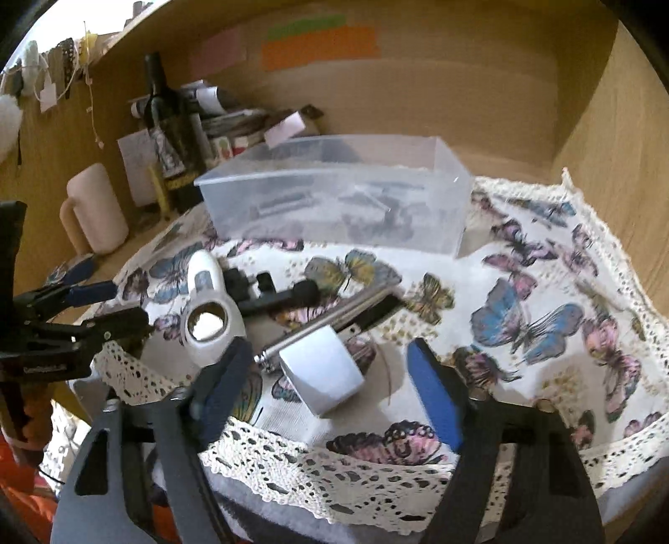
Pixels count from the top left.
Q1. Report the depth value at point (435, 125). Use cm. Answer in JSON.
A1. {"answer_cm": 34.9}

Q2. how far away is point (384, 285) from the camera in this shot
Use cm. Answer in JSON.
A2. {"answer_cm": 18.3}

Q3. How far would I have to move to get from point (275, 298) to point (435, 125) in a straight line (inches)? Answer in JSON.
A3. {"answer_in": 15.0}

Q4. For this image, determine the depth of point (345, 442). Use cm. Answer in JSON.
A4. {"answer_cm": 11.0}

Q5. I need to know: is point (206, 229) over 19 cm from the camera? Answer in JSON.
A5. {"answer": true}

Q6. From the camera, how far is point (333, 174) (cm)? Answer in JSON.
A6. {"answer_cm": 19.4}

